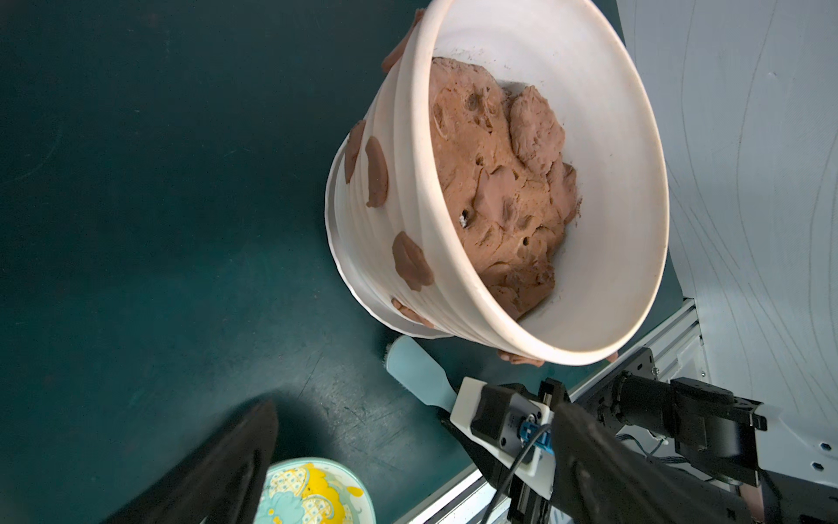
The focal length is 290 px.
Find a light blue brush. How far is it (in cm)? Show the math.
Location: (411, 366)
Endpoints: (408, 390), (436, 362)
Span in pixels = √((436 - 408)² + (390 - 362)²) = 40 px
Actual span ≈ 3.6 cm
Depth = focal length × actual span / span in pixels = 290 × 3.6 / 40 = 26.1 cm
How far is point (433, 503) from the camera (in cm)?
29.4
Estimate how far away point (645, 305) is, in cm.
17.7
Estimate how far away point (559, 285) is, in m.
0.230
